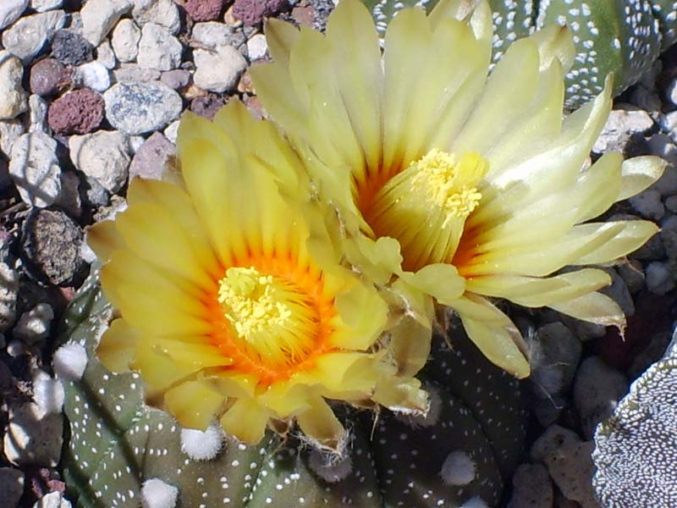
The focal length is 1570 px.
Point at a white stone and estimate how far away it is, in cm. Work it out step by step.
Pixel: (35, 168)
Endpoints: (30, 132), (41, 207)
Span in the image = sqrt((41 - 30)^2 + (207 - 132)^2) = 76 px
Actual span ≈ 1.5 cm
Depth = focal length * actual span / span in the image = 1570 * 1.5 / 76 = 31.0 cm
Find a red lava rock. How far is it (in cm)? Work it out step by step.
Pixel: (76, 113)
Endpoints: (47, 122), (103, 103)
Span in the image = sqrt((103 - 47)^2 + (122 - 103)^2) = 59 px
Actual span ≈ 1.2 cm
Depth = focal length * actual span / span in the image = 1570 * 1.2 / 59 = 31.9 cm
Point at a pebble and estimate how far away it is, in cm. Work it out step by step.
Pixel: (597, 392)
Endpoints: (587, 438), (602, 361)
Span in the image = sqrt((602 - 587)^2 + (438 - 361)^2) = 78 px
Actual span ≈ 1.6 cm
Depth = focal length * actual span / span in the image = 1570 * 1.6 / 78 = 32.2 cm
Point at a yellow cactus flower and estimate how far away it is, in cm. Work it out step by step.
Pixel: (243, 295)
Endpoints: (154, 180), (342, 439)
Span in the image = sqrt((342 - 154)^2 + (439 - 180)^2) = 320 px
Actual span ≈ 4.5 cm
Depth = focal length * actual span / span in the image = 1570 * 4.5 / 320 = 22.1 cm
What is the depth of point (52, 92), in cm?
32.3
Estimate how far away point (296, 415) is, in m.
0.212
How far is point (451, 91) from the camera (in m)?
0.231
